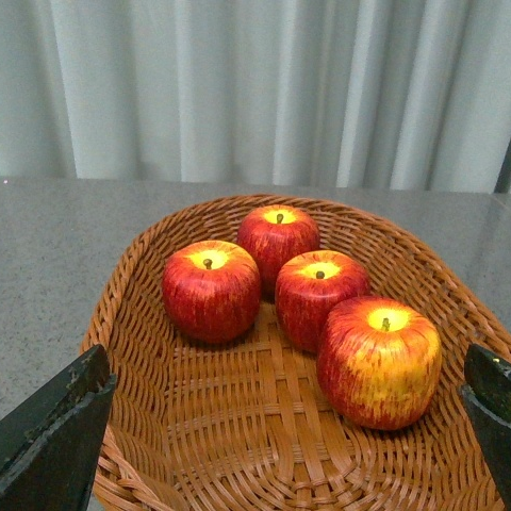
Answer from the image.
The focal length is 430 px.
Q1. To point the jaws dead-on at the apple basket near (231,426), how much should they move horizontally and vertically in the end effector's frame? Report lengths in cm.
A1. left 1.4 cm and down 13.7 cm

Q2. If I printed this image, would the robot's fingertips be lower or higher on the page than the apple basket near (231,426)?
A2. higher

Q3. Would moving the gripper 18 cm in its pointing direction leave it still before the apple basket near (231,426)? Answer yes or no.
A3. no

